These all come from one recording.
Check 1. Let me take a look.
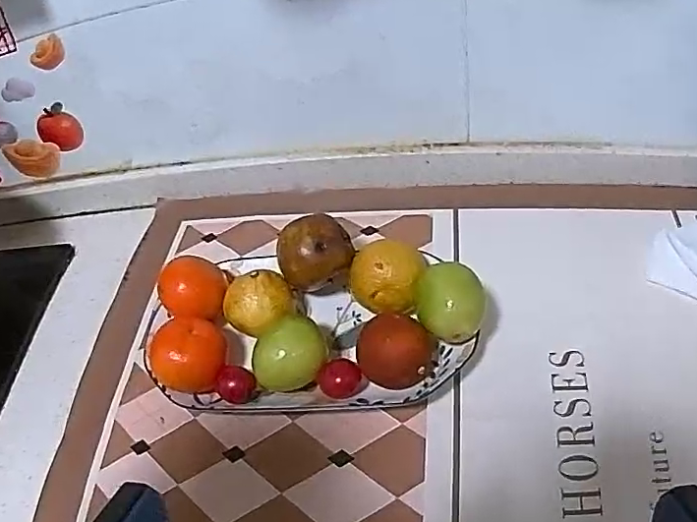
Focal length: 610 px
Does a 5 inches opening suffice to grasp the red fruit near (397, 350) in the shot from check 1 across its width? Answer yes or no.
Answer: Yes.
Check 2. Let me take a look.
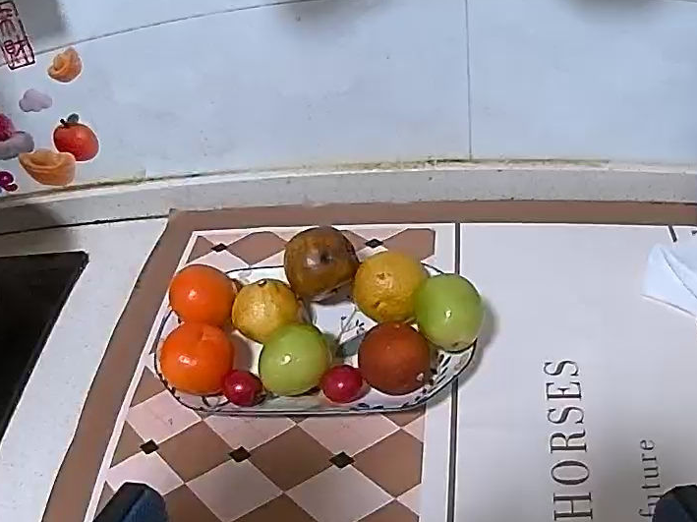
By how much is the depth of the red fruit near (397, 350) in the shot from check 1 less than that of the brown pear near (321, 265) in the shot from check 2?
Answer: 2.5 inches.
